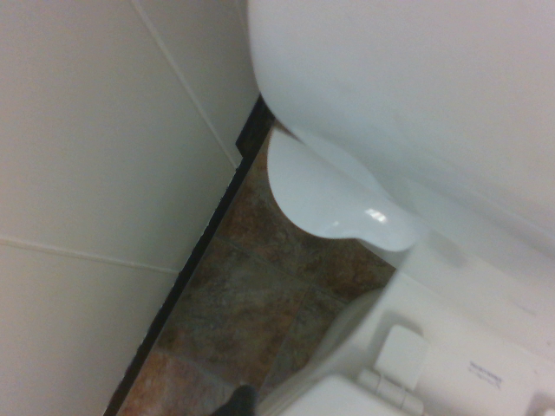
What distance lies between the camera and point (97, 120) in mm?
379

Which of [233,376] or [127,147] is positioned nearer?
[127,147]

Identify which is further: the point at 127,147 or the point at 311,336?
the point at 311,336

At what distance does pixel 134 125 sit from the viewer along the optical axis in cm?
43.0

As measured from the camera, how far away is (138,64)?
1.294 feet

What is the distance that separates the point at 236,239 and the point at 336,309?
0.638 ft

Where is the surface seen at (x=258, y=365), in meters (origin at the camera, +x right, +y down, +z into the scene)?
(-0.031, 0.251, 0.816)

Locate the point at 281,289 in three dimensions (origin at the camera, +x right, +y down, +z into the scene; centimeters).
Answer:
(0.4, 13.7, 83.3)

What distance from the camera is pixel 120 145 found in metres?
0.424

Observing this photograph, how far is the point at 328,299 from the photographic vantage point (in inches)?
32.53

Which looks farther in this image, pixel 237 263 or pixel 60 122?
pixel 237 263

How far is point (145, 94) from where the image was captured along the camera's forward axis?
42.3 centimetres

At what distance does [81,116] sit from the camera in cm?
35.9

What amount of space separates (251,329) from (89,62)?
22.35 inches

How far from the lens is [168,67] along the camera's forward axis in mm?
436

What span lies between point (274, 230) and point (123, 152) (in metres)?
0.441

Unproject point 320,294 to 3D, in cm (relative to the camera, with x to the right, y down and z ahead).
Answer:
(6.6, 14.4, 82.9)

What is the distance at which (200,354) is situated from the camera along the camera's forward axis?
0.823 meters

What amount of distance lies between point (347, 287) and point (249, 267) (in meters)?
0.158

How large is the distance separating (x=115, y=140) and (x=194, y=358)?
50.2 cm

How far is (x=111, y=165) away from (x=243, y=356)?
48.4 cm
